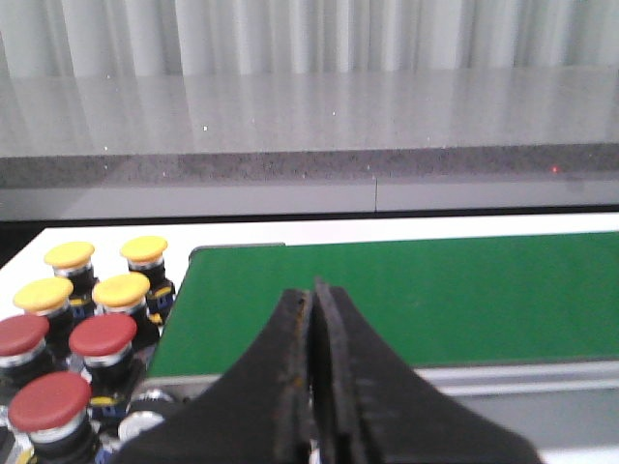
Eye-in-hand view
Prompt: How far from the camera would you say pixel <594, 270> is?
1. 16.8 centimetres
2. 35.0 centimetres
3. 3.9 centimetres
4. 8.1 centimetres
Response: 2.

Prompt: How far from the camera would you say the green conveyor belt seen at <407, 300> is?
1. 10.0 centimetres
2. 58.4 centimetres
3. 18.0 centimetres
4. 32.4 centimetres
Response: 4.

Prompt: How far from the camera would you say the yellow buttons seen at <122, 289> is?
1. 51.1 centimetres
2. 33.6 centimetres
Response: 2.

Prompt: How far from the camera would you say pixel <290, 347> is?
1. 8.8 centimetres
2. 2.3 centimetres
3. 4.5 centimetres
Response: 1.

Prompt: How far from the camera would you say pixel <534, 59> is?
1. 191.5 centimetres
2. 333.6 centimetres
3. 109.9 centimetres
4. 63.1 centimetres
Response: 3.

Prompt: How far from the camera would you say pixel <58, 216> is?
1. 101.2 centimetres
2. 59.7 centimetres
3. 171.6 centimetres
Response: 2.

